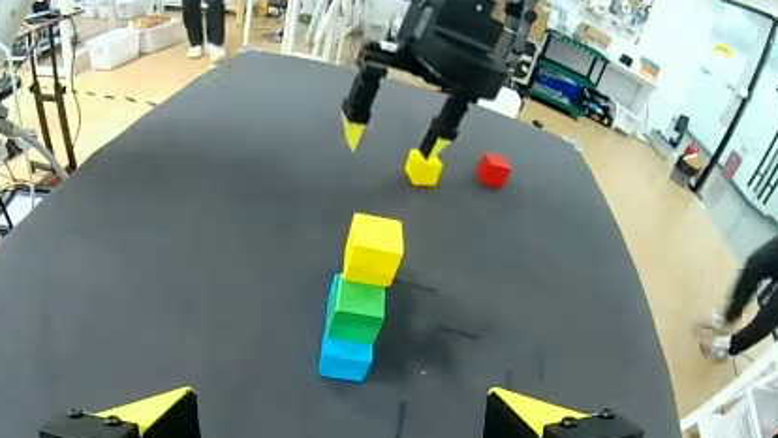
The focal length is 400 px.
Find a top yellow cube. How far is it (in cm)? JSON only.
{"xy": [374, 239], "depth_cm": 23.1}
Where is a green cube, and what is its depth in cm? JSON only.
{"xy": [354, 305], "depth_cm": 23.3}
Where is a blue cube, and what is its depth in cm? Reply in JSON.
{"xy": [346, 361], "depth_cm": 24.5}
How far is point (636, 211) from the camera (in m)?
2.08
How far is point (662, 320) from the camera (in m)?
1.44
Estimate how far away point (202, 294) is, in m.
0.28
